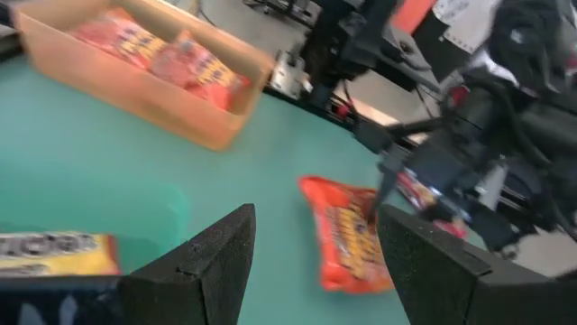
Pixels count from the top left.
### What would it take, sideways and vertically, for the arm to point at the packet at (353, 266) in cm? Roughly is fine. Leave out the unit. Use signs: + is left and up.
-5, -14

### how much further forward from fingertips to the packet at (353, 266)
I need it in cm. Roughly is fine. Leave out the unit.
14

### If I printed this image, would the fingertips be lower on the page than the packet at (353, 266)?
no

